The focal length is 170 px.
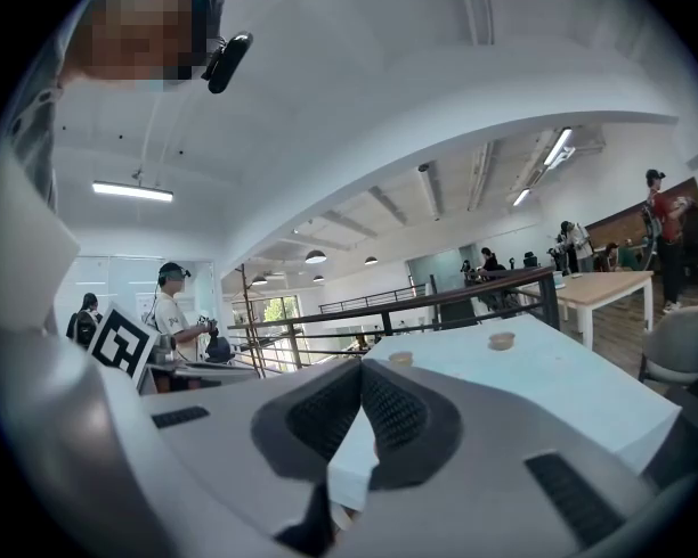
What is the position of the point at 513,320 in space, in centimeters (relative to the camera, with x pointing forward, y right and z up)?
(76.2, 97.1, -25.8)

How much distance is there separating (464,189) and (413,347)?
18.097ft

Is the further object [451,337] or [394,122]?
[394,122]

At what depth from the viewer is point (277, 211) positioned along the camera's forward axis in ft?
6.983

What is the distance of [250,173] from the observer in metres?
2.658

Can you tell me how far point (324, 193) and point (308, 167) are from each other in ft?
1.768

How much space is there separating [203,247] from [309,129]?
3.085 metres

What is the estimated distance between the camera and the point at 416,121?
44.69 inches

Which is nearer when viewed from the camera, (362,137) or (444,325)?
(444,325)

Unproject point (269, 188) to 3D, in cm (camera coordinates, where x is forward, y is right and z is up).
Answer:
(230.4, -120.6, 134.9)

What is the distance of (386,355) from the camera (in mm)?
899

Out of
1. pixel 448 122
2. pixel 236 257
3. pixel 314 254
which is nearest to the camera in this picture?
pixel 448 122

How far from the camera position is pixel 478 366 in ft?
1.674

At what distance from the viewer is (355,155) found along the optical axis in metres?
1.482

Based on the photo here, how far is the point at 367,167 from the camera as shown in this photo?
1395mm

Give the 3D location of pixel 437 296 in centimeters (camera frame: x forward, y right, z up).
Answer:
(116.8, 64.4, -13.3)

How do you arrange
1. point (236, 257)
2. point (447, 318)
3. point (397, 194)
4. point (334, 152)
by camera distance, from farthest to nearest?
point (447, 318)
point (397, 194)
point (236, 257)
point (334, 152)

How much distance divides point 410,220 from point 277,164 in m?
4.964

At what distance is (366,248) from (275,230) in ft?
16.283

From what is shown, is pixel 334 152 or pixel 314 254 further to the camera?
pixel 314 254

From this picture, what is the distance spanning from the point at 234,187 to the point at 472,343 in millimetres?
4345

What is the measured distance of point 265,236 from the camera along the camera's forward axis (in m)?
2.260

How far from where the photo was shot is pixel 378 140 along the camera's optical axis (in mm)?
1347
